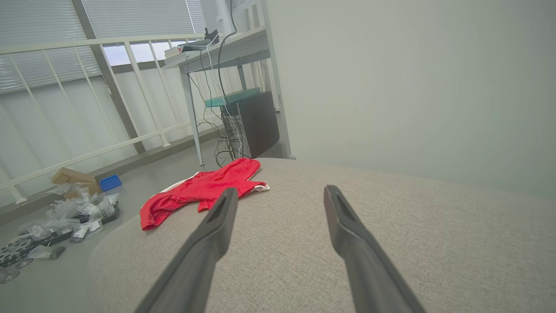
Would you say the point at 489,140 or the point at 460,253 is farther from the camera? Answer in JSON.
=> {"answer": "point at 489,140"}
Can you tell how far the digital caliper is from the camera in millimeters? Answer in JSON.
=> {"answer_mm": null}
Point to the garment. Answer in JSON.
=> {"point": [203, 189]}
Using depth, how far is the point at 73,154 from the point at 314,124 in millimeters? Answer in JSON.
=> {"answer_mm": 2091}
